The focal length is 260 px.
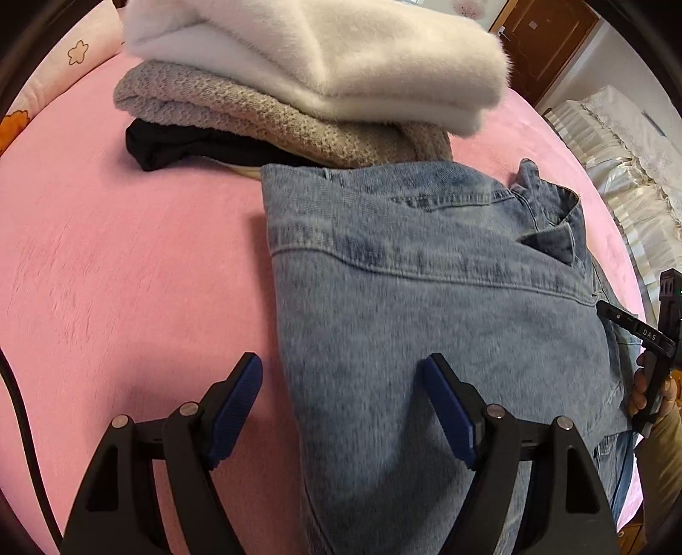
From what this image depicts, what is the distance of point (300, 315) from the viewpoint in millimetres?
108

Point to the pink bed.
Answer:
[107,256]

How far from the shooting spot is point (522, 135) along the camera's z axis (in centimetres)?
39.1

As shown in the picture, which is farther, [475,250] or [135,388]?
[475,250]

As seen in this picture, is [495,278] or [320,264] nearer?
[320,264]

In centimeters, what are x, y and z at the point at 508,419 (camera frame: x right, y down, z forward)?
(5.2, 4.0, 6.1)

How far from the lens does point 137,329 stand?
0.308 ft

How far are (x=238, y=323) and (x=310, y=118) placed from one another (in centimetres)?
12.2

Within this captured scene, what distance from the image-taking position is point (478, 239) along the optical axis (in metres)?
0.146

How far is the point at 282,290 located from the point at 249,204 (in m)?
0.063

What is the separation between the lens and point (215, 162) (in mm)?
152

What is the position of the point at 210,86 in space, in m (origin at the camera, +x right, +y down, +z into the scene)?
(-0.074, -0.116, 0.102)

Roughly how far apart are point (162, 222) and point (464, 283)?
17.4 centimetres

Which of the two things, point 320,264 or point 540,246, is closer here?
point 320,264

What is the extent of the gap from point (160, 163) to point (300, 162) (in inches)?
3.98

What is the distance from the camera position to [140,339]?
0.093 m

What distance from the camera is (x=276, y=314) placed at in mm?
114

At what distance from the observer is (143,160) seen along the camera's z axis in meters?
0.129
